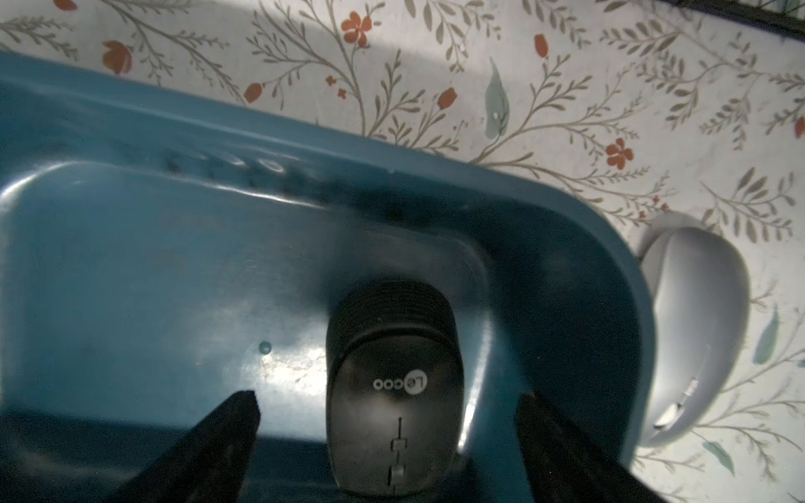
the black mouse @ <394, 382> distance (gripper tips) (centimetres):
1.0
